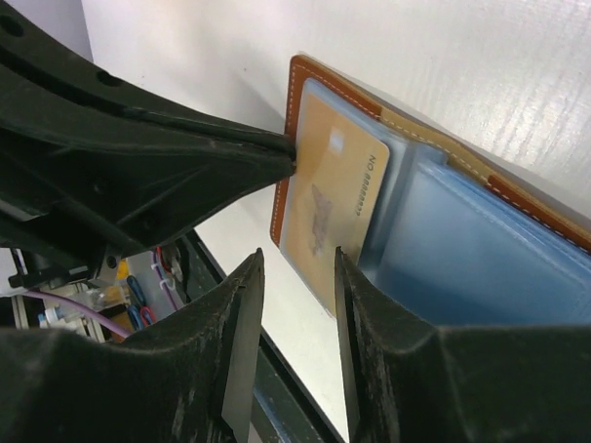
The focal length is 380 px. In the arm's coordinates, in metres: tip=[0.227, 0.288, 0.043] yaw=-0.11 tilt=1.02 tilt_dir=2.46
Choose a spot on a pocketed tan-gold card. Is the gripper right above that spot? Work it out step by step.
Pocketed tan-gold card: at (334, 184)
Where the gripper would land: (338, 246)
Error right in the image ≈ -0.003 m
Error up in the image ≈ 0.026 m
Image right, in the arm's axes = (cos(yaw), sin(yaw)) = (cos(-0.11), sin(-0.11)) = (0.994, -0.110)
Image up, in the arm's axes = (-sin(yaw), cos(yaw)) = (0.110, 0.994)
Move = error right × image right + error up × image up = -0.003 × (0.994, -0.110) + 0.026 × (0.110, 0.994) = (0.000, 0.026) m
New position = tip + move = (0.227, 0.288) + (0.000, 0.026) = (0.227, 0.314) m
Distance to move = √(0.000² + 0.026²) = 0.026 m
Lined up (within 0.02 m)? 0.026 ≥ 0.02, so no
